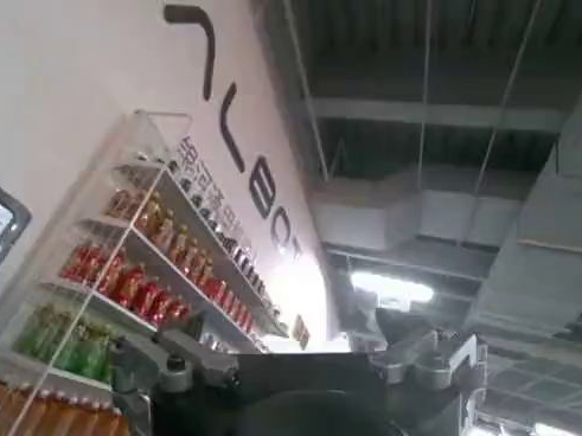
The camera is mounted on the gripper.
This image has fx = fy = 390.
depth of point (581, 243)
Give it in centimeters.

Around 358.0 centimeters.

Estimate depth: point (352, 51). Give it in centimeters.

The depth is 434.5 centimeters.

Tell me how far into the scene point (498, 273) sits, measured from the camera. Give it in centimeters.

Roughly 482.8 centimeters.

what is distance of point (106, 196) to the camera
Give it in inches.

Looks like 73.1 inches.

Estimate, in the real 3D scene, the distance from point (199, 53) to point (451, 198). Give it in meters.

Close to 3.288 meters.

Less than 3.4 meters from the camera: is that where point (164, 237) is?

yep

